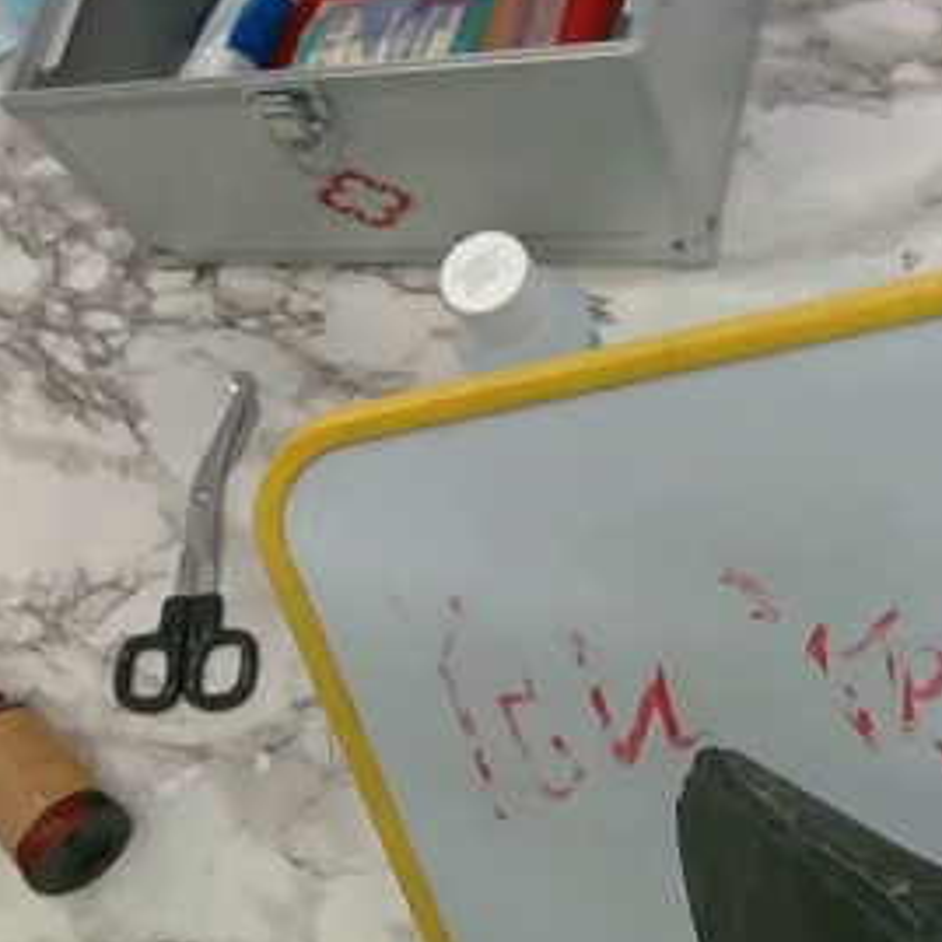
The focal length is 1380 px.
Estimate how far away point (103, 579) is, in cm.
57.6
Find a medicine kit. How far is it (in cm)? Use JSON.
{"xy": [607, 169], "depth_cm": 46.5}
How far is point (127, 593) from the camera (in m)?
0.568
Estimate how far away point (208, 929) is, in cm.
50.3
